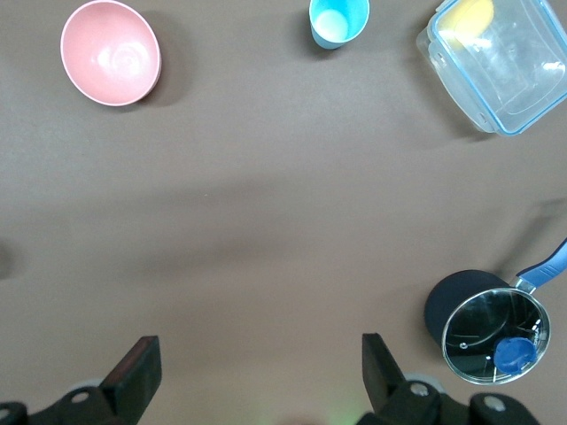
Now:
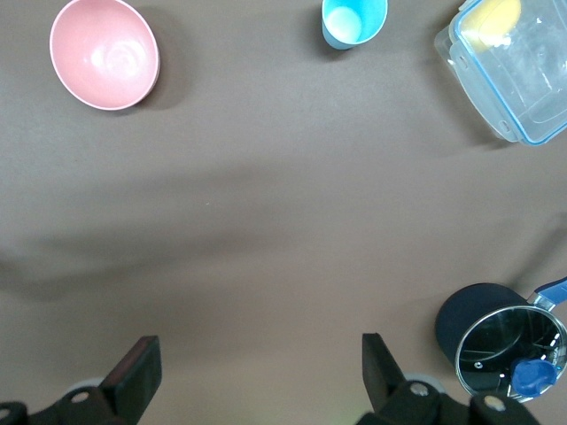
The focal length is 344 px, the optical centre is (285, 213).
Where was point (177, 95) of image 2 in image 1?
[177, 92]
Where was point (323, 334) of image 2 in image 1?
[317, 320]
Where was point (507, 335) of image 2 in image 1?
[490, 316]
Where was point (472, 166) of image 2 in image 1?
[455, 158]
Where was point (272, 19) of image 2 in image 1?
[265, 21]
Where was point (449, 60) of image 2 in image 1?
[430, 58]
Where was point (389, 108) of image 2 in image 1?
[375, 103]
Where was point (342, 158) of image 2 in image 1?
[332, 150]
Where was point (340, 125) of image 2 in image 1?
[330, 119]
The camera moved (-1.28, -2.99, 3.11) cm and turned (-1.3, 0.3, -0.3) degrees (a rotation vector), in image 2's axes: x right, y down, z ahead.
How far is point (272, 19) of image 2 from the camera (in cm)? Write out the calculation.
In image 1: (265, 21)
Lens distortion: small
With the camera's turn undone = (265, 21) rotated by (1.3, -0.3, 0.3) degrees = (264, 10)
Disparity in y = 10 - 19 = -9 px, too small to triangulate
Depth by eye ≈ 47.0 cm
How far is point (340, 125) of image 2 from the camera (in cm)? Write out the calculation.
In image 1: (330, 119)
Lens distortion: small
With the camera's turn undone = (330, 119) rotated by (1.3, -0.3, 0.3) degrees = (329, 111)
Disparity in y = 111 - 125 = -14 px
Pixels from centre = 111 - 213 = -102 px
Depth = (focal length · move down - pixels from centre · move ahead) / disparity = (344 · (-2.99) - (-102) · 3.11) / (-14) = (-1028.56 - (-317.22)) / (-14) = -711.34 / (-14) = 50.8 cm
